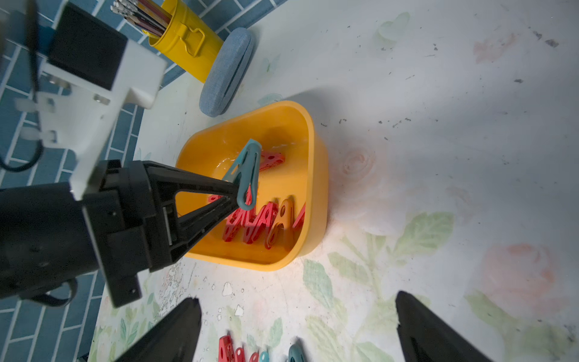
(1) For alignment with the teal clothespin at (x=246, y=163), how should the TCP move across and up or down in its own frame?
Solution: Move the gripper 4.1 centimeters left and 2.5 centimeters up.
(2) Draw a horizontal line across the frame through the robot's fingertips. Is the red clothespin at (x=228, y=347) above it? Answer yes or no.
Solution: No.
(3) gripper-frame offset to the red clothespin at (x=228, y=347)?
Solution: The fingertips will meet the red clothespin at (x=228, y=347) after a gripper-frame move of 8.4 centimeters left, 20.5 centimeters down and 8.7 centimeters forward.
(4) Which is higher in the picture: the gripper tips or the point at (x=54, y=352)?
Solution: In the picture, the gripper tips appear higher than the point at (x=54, y=352).
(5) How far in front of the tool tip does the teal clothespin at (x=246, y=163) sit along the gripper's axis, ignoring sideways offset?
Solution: Roughly 10.6 centimeters.
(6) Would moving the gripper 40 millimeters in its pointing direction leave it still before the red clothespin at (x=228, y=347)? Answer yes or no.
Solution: yes
